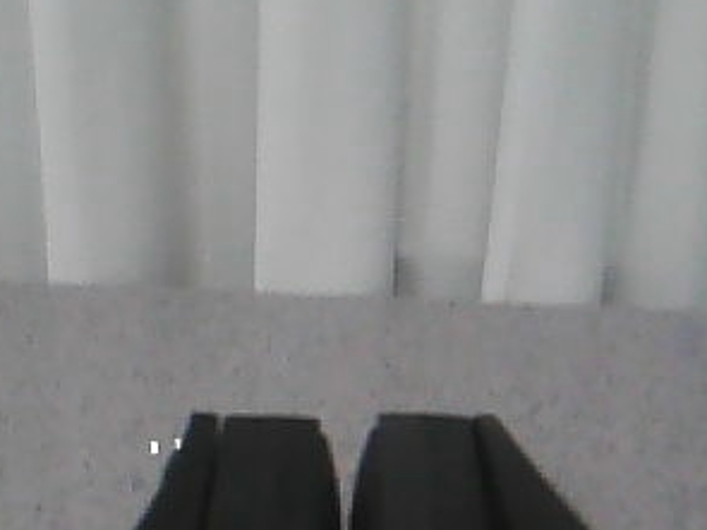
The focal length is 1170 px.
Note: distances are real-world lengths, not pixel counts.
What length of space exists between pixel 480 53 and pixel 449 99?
0.124 feet

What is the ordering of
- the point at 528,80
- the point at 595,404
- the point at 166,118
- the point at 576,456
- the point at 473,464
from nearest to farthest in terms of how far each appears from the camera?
the point at 473,464 → the point at 576,456 → the point at 595,404 → the point at 528,80 → the point at 166,118

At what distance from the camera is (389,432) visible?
0.375 ft

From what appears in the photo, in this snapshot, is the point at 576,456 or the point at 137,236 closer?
the point at 576,456

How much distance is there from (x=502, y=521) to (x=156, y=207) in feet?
2.21

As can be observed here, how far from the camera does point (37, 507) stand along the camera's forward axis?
0.53m

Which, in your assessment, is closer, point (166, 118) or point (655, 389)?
point (655, 389)

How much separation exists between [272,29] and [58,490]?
0.28 metres

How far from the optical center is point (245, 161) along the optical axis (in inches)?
28.67

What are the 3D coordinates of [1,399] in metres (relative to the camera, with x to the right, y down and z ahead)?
(-0.184, 0.070, 0.617)

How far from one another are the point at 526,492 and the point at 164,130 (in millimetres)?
657

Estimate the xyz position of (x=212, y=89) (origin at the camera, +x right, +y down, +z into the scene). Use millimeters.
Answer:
(-87, -108, 723)

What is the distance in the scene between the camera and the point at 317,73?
2.239ft

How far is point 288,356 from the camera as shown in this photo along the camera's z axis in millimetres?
662

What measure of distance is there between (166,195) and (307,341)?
149mm

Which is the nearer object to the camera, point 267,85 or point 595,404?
point 595,404

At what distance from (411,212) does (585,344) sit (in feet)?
0.47

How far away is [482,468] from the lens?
0.351 feet

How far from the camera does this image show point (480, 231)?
2.398 ft

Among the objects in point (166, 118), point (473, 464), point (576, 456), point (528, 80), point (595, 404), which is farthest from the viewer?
point (166, 118)

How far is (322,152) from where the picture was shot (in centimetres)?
70.3

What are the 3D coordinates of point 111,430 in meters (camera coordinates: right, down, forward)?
(-0.121, 0.082, 0.589)

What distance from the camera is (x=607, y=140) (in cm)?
69.9
